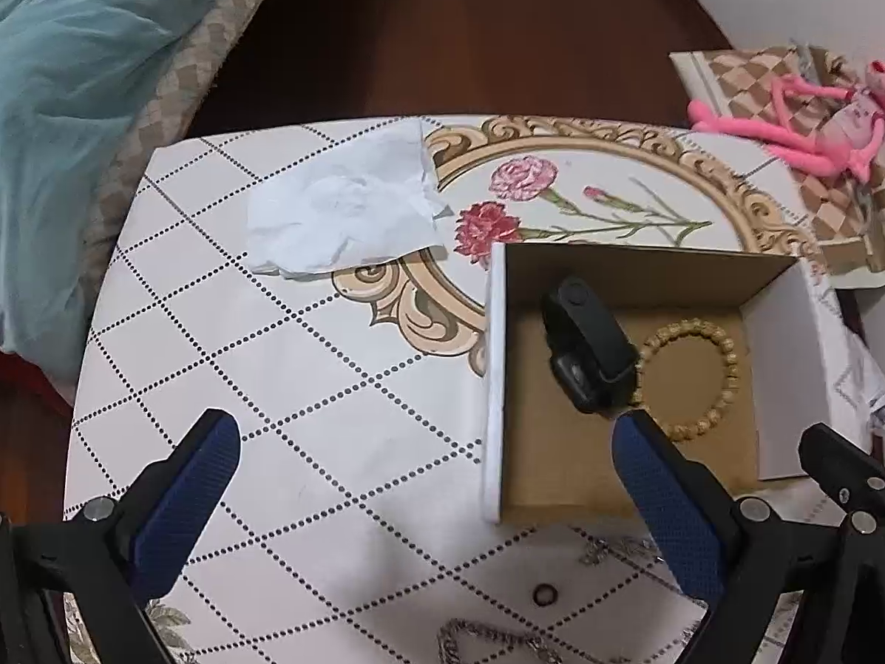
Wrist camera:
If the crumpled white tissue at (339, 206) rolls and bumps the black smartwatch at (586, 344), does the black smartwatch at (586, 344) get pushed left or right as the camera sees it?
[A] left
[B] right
[B]
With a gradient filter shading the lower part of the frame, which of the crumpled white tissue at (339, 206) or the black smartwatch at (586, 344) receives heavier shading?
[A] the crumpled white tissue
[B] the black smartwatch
[B]
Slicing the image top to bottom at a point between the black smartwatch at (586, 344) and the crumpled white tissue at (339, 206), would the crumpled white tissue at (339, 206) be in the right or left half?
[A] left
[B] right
[A]
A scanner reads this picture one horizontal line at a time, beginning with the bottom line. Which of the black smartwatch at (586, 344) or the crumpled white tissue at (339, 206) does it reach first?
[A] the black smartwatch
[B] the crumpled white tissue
[A]
